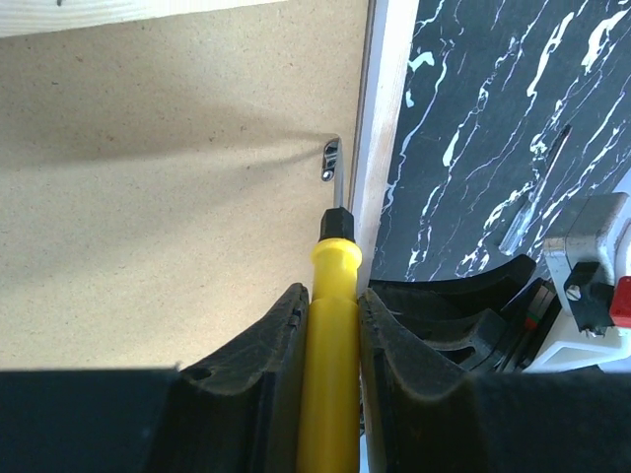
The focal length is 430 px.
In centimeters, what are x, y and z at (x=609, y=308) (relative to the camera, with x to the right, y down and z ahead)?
(10.3, 2.5, 14.2)

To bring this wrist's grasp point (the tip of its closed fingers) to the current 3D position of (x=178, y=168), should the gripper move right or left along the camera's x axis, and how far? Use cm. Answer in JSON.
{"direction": "left", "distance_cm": 5.9}

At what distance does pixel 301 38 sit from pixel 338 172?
0.07m

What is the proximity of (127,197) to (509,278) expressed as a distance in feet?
0.60

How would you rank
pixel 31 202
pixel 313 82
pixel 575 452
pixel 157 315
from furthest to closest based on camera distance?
pixel 157 315, pixel 313 82, pixel 31 202, pixel 575 452

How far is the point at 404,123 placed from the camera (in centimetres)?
23.4

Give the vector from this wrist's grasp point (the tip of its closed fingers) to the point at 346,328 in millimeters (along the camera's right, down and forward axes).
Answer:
(2, 4, -41)

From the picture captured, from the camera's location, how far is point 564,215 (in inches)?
6.79

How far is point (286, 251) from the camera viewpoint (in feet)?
0.78

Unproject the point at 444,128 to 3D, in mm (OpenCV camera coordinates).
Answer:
(78, -65, 254)

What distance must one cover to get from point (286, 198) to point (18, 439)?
7.16 inches

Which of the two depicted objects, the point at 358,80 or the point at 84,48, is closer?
the point at 84,48

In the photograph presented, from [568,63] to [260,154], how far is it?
0.23m

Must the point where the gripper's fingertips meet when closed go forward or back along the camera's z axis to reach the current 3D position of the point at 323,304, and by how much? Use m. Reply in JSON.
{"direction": "back", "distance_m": 0.034}

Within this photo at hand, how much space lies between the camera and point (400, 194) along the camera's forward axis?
0.908 feet

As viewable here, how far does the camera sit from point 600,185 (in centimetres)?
46.6

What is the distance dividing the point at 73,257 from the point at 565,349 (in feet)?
0.67

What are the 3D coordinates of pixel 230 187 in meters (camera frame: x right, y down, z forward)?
(-0.037, -0.021, 0.189)

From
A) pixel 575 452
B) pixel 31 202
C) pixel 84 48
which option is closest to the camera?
pixel 575 452

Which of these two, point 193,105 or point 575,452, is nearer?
point 575,452

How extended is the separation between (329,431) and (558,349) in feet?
0.43

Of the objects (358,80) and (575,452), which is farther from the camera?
(358,80)

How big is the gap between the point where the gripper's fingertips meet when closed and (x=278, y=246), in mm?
86

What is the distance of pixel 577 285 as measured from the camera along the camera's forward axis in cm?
14.9

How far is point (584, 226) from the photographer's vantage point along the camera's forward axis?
0.16m

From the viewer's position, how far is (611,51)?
0.969 ft

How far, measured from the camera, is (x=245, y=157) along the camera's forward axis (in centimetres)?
18.3
